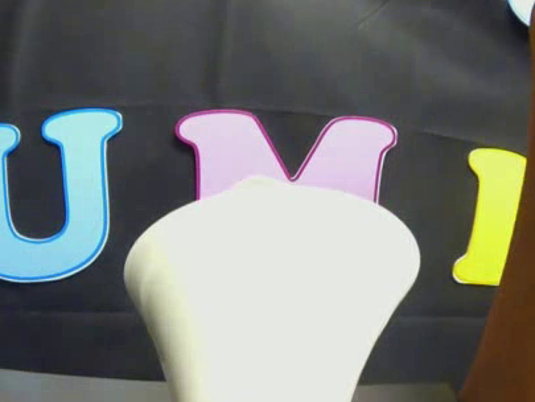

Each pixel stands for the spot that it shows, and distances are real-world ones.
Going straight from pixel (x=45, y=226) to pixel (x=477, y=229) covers 787 millimetres.
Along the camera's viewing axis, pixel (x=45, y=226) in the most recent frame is 660 millimetres out.
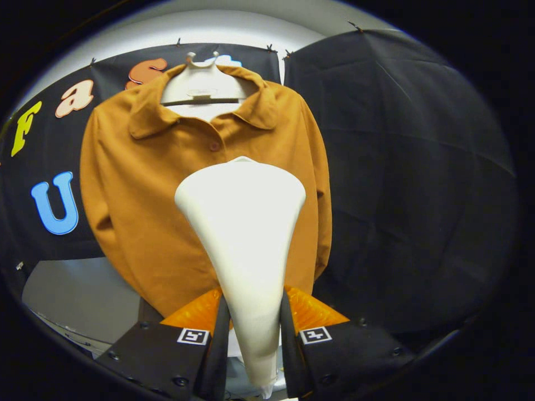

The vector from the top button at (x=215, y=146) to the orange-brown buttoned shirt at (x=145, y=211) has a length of 157 millimetres.
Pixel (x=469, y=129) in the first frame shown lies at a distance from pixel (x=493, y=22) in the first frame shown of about 317 millimetres.
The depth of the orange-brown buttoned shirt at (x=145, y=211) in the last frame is 235 millimetres.
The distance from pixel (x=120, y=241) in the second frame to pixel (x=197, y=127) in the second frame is 241 millimetres.
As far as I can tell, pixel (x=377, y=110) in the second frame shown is 548 millimetres from the camera.
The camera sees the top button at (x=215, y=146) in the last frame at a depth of 255 millimetres.
